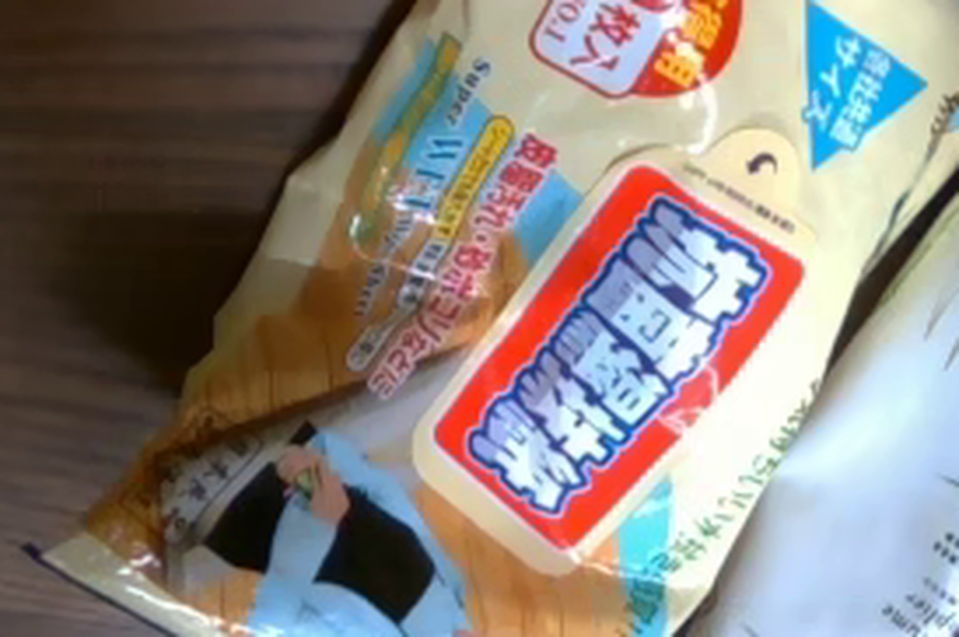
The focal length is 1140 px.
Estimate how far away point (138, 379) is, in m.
0.261
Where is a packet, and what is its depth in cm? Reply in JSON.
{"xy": [708, 54], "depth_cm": 20.4}
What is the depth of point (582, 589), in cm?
24.8
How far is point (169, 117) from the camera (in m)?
0.242
